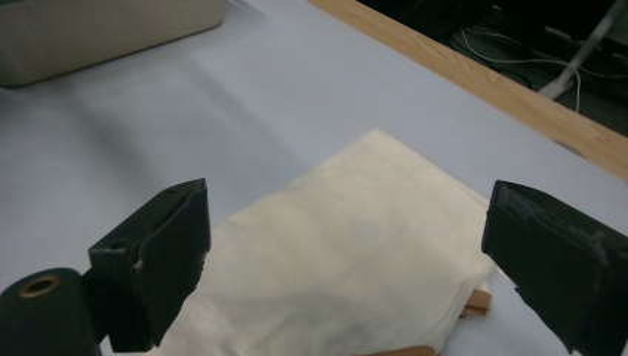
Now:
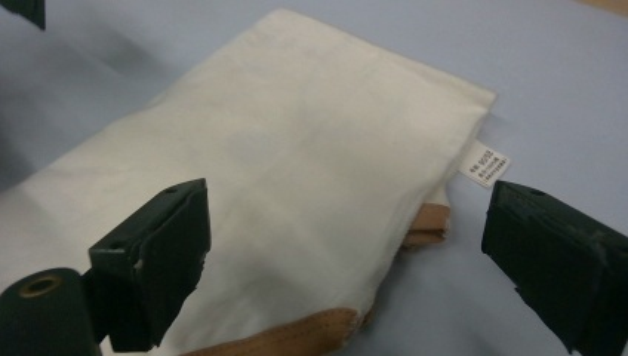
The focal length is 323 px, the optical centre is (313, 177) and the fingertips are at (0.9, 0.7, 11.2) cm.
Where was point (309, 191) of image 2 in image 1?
[402, 268]
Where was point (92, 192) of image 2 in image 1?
[257, 242]
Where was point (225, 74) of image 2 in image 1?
[343, 173]
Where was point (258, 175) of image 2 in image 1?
[367, 251]
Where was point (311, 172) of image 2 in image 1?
[402, 255]
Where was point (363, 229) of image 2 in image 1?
[438, 298]
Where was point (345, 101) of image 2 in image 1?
[423, 208]
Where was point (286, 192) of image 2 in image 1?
[386, 265]
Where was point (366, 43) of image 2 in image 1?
[438, 169]
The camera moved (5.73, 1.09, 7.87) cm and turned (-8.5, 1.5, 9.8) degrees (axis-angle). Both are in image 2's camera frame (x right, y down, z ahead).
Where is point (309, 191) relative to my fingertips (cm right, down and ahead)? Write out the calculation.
Same point in image 1: (402, 268)
Lens distortion: small
With the camera's turn undone = (402, 268) rotated by (8.5, -1.5, -9.8) degrees = (400, 203)
Disparity in x = 400 − 309 = 91 px
Pixels from centre = 400 − 313 = 87 px
Depth = (focal length × move right − pixels from centre × move ahead) ÷ disparity = (323 × 5.73 − 87 × 7.87) ÷ 91 = (1850.79 − 684.69) ÷ 91 = 1166.1 ÷ 91 = 12.8 cm
Right of the camera = (x − centre x) × depth ÷ focal length = (309 − 313) × 12.8 ÷ 323 = -0.2 cm
Down from the camera = (y − centre y) × depth ÷ focal length = (191 − 177) × 12.8 ÷ 323 = 0.6 cm
Offset = (right, down, depth) − fingertips = (-0.2, 0.6, 12.8) − (0.9, 0.7, 11.2) = (-1.1, -0.1, 1.6) cm
If I closed now, would that point be between the fingertips? maybe
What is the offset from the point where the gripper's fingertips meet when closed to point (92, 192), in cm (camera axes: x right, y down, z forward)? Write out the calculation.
Same point in image 1: (257, 242)
Lens distortion: small
With the camera's turn undone = (257, 242) rotated by (8.5, -1.5, -9.8) degrees = (257, 203)
Disparity in x = 257 − 92 = 165 px
Pixels from centre = 257 − 313 = -56 px
Depth = (focal length × move right − pixels from centre × move ahead) ÷ disparity = (323 × 5.73 − (-56) × 7.87) ÷ 165 = (1850.79 − (-440.72)) ÷ 165 = 2291.51 ÷ 165 = 13.9 cm
Right of the camera = (x − centre x) × depth ÷ focal length = (92 − 313) × 13.9 ÷ 323 = -9.5 cm
Down from the camera = (y − centre y) × depth ÷ focal length = (192 − 177) × 13.9 ÷ 323 = 0.6 cm
Offset = (right, down, depth) − fingertips = (-9.5, 0.6, 13.9) − (0.9, 0.7, 11.2) = (-10.4, -0.1, 2.7) cm
If I closed now, would that point be between the fingertips? no
